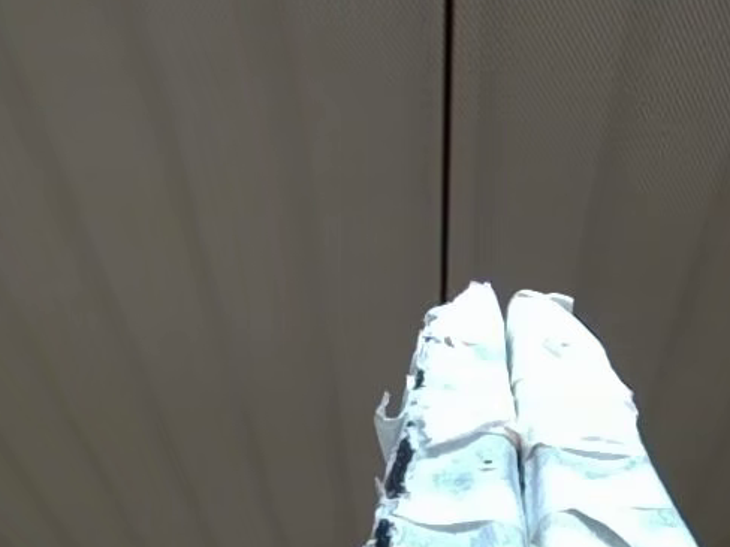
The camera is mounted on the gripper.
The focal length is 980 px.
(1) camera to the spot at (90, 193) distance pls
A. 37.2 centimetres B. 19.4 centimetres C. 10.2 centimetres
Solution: A.
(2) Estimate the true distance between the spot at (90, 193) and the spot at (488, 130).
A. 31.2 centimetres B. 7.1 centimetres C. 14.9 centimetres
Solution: C.
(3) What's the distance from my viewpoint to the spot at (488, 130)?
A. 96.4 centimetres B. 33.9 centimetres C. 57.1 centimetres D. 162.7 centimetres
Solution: B.
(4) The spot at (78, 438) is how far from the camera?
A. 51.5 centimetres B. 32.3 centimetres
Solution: A.
